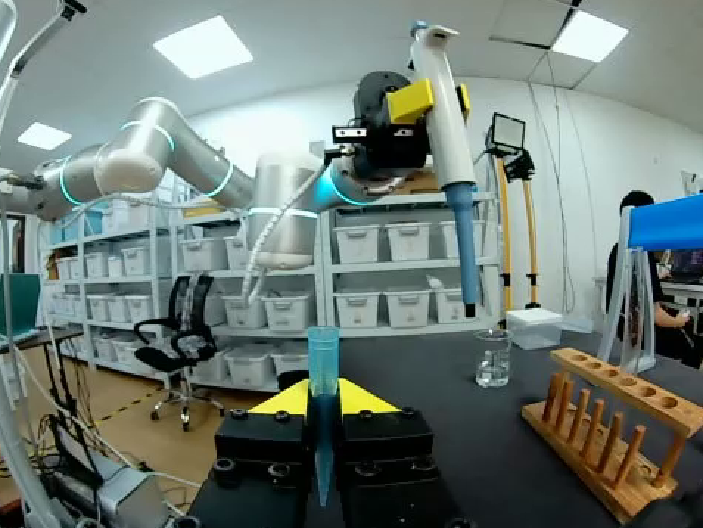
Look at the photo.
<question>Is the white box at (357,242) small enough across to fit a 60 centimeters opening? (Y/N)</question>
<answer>Y</answer>
